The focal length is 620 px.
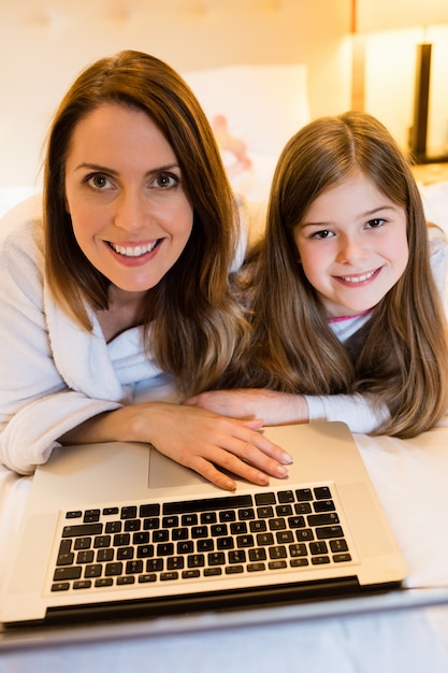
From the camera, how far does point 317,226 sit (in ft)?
3.19

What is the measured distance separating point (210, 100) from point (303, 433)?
134 cm

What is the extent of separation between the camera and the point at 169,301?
3.64ft

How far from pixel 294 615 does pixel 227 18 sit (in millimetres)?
1821

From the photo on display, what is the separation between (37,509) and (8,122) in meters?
1.49

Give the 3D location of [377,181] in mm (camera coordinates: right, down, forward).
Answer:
(237, -239, 949)

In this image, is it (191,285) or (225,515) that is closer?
(225,515)

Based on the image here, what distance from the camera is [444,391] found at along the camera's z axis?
1.03 metres

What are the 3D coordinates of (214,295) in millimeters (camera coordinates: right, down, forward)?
(-17, -71, 1055)

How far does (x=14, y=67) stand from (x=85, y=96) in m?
1.21

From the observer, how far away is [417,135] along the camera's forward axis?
2215 millimetres

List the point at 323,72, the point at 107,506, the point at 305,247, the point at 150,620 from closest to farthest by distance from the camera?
the point at 150,620, the point at 107,506, the point at 305,247, the point at 323,72

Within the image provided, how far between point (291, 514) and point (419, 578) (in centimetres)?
16

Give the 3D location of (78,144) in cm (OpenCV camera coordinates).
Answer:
(-20, -27, 86)

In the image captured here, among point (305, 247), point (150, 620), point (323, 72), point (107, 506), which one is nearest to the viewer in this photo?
point (150, 620)

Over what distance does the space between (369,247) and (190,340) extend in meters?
0.36

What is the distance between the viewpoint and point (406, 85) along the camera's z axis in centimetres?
226

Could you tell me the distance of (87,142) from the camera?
2.78 feet

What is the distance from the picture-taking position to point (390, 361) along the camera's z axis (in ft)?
3.61

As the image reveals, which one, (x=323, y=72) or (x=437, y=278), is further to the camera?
(x=323, y=72)

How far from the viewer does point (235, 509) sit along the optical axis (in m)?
0.79

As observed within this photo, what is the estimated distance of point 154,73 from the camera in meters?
0.85

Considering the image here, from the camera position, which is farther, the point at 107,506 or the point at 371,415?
the point at 371,415
